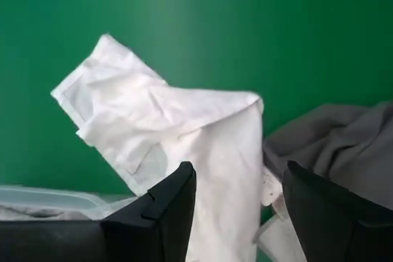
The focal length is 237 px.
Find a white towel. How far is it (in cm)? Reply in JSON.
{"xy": [178, 138], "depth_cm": 31.0}
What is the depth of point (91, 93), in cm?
31.7
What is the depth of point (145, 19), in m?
0.340
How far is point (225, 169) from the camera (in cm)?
29.7
